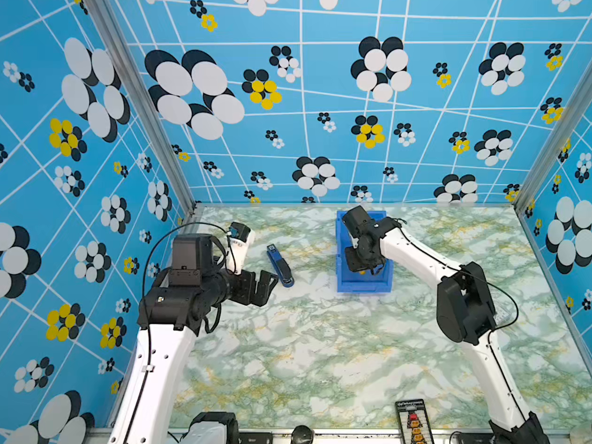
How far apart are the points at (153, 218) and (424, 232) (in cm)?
86.0
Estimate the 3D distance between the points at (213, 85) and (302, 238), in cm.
51.4
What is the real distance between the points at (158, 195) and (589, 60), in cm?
125.1
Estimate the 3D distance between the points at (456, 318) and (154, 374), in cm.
47.0
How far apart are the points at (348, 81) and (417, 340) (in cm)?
71.3
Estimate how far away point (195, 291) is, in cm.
50.2
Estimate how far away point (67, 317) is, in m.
0.72
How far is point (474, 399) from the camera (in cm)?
82.2
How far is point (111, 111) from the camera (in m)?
0.85
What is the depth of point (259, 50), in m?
0.88
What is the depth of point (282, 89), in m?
0.94
